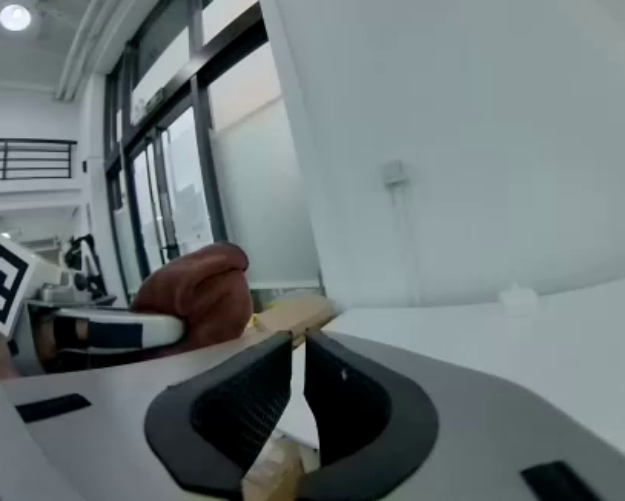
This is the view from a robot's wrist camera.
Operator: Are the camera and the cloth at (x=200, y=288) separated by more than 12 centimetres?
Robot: yes
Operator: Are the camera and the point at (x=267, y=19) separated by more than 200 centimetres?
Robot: no
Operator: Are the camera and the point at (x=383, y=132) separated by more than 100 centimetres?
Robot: no
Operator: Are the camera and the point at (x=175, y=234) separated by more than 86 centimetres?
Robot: yes
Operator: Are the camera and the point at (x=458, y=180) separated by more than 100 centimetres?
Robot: no
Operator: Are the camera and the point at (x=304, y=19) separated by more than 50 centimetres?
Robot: yes
